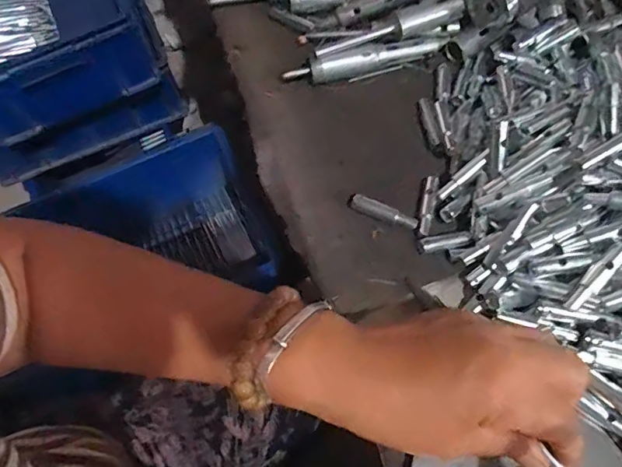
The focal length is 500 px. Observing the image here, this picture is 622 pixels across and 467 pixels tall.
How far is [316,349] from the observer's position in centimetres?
26.6

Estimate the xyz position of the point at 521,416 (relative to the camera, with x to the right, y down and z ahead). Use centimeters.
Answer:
(10.1, 8.7, 23.9)

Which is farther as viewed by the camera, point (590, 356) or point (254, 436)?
point (254, 436)

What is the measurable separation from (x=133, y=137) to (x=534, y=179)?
85.5 cm

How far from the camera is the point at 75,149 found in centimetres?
95.9

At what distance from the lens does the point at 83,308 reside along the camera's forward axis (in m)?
0.295

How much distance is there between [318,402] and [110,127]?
83.6cm

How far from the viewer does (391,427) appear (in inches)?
10.02

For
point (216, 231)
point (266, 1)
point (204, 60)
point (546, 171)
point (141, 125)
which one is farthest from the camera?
point (204, 60)

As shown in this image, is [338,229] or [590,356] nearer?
[590,356]

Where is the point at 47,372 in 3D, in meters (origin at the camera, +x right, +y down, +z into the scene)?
(-0.293, 0.154, 0.553)

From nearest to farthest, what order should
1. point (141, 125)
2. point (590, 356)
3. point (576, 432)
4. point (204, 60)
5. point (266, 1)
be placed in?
point (576, 432) < point (590, 356) < point (266, 1) < point (141, 125) < point (204, 60)

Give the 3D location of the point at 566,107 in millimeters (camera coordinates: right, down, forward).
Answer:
(179, -88, 349)

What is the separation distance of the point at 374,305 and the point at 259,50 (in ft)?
0.832

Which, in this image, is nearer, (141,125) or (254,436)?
(254,436)

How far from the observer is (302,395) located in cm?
25.8

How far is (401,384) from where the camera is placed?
25.0 centimetres

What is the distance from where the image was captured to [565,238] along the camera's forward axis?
0.311m

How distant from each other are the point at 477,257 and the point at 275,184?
0.518ft

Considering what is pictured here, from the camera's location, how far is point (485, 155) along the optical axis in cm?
35.8

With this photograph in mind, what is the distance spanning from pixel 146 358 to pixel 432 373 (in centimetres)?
16.2

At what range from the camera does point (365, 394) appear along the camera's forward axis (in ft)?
0.833

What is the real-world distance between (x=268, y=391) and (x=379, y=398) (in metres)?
0.057
